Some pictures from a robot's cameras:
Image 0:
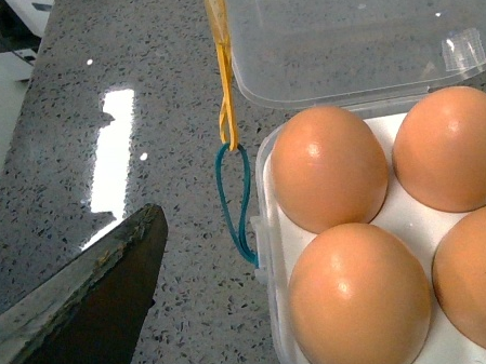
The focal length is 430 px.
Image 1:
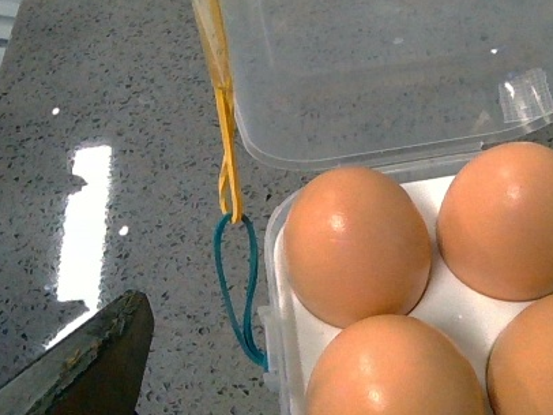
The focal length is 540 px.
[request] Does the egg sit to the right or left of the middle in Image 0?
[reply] right
